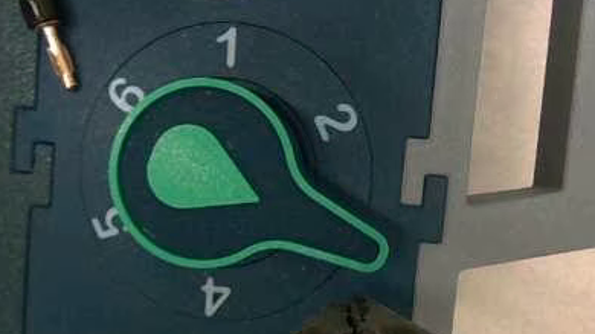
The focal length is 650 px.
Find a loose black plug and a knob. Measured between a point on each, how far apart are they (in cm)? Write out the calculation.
Loose black plug: at (41, 26), depth ≈ 15.7 cm
Knob: at (234, 186), depth ≈ 14.1 cm
Offset in the image plane ≈ 6.3 cm
Depth offset = 15.7 - 14.1 = 1.6 cm
Total distance = √(offset in the image plane² + depth offset²) = √(6.3² + 1.6²) = 6.5 cm
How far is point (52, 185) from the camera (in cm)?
16.7
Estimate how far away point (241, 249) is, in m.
0.14
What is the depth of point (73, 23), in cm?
16.3
